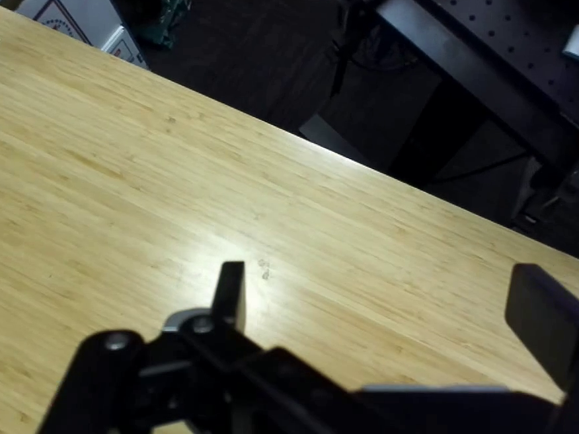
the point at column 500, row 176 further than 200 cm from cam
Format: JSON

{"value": false}

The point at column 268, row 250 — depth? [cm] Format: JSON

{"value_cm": 52.0}

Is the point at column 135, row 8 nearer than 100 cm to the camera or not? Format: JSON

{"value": false}

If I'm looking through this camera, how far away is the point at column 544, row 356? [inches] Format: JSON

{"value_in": 5.5}

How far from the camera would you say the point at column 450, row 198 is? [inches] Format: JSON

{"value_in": 52.1}

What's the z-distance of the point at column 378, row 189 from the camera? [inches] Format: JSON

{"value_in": 20.9}

